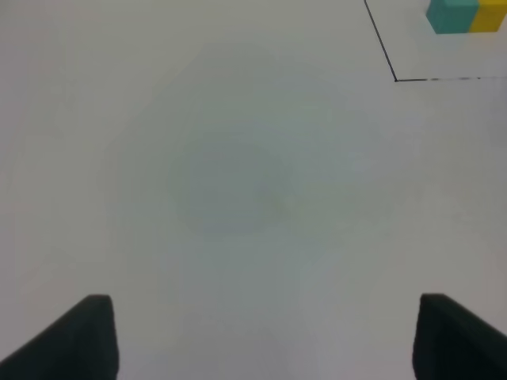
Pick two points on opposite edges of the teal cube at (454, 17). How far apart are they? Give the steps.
Real size ≈ 5.4 cm
Endpoints: (427, 17), (474, 17)
Size in pixels = 474 - 427 = 47 px
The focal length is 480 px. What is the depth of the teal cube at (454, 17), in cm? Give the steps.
Depth = focal length · real size / size in pixels = 480 · 5.4 / 47 = 55.1 cm
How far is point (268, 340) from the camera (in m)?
0.35
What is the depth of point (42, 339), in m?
0.10
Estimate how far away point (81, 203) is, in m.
0.42
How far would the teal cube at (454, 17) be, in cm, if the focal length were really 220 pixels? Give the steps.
Depth = focal length · real size / size in pixels = 220 · 5.4 / 47 = 25.3 cm
